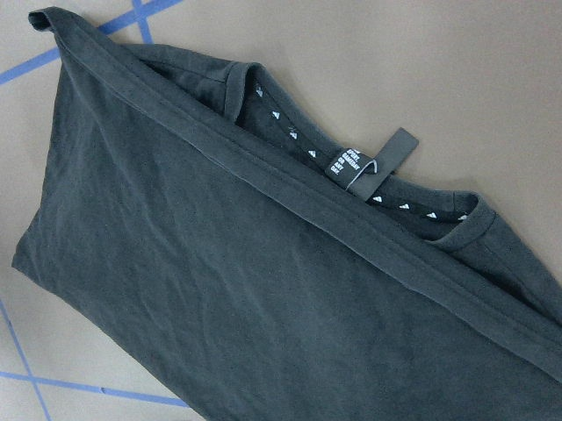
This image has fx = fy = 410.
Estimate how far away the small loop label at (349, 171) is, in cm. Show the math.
Actual size ~ 3.0 cm
Endpoints: (337, 184), (366, 155)
Size in pixels = sqrt((366 - 337)**2 + (184 - 155)**2) = 41 px
Distance from the camera = focal length * actual size / size in pixels = 410 * 3.0 / 41 = 30.0 cm
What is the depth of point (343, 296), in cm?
32.4
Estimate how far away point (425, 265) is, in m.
0.281
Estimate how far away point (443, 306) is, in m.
0.293
